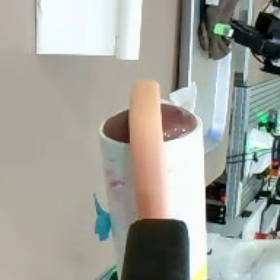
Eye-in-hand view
> Which of the surface at <47, 110> and the surface at <236, 105> is at the front, depth-wise?
The surface at <47, 110>.
> Let me check the distance from the surface at <264, 40> to the surface at <236, 105>. No need to be exact.
121 cm.
> I'd like the distance from the camera to the surface at <209, 261>. No need to be exact.
122 cm.
> Give me the range from the camera to the surface at <260, 55>. No need to be exact.
110 cm.
> Is the surface at <264, 40> more than 300 cm from where the picture was taken? Answer yes or no.
No.
> The surface at <82, 236> is how far from the camera? No need to be exact.
71 cm.
